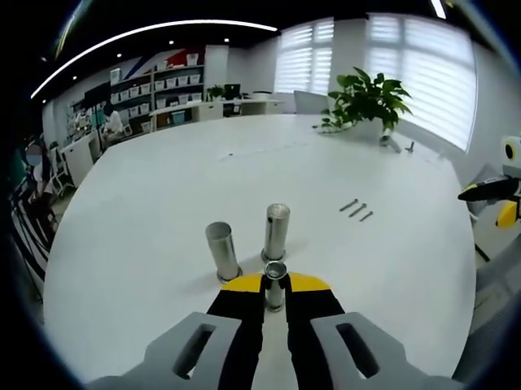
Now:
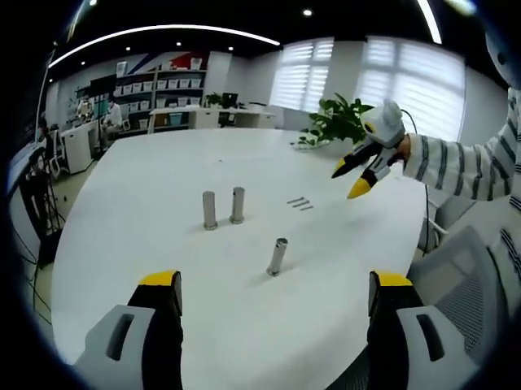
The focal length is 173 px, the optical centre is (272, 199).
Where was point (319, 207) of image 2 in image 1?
[380, 212]
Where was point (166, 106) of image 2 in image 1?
[167, 105]
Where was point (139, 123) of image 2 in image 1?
[141, 126]
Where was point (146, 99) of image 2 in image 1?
[145, 102]
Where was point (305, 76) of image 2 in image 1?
[309, 60]
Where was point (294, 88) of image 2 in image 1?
[298, 72]
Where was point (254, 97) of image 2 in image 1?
[257, 85]
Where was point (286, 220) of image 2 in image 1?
[348, 243]
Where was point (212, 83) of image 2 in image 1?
[212, 76]
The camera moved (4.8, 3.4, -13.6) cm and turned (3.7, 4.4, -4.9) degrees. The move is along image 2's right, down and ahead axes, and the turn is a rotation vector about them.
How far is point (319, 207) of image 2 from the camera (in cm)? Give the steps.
Same point in image 1: (380, 212)
Lens distortion: too large to triangulate
Depth by eye ≈ 40.2 cm
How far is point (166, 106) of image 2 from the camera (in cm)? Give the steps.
Same point in image 1: (167, 105)
Lens distortion: too large to triangulate
Depth by eye ≈ 361.5 cm
